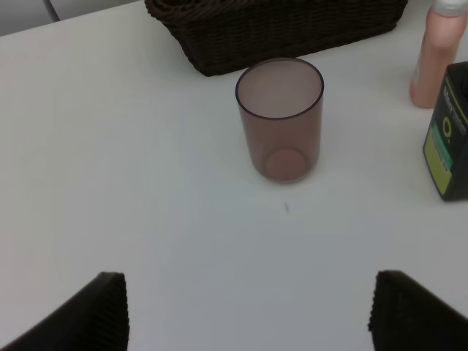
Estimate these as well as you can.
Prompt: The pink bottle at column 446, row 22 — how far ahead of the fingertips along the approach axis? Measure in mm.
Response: 273 millimetres

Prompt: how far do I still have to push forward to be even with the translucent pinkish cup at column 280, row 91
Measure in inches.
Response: 10.6 inches

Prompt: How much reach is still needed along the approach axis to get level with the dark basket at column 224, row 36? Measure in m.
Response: 0.355 metres

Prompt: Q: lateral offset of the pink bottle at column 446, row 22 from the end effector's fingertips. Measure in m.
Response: 0.164 metres to the right

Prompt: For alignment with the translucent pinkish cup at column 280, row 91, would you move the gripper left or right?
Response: right

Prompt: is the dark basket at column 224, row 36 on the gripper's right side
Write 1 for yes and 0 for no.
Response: 0

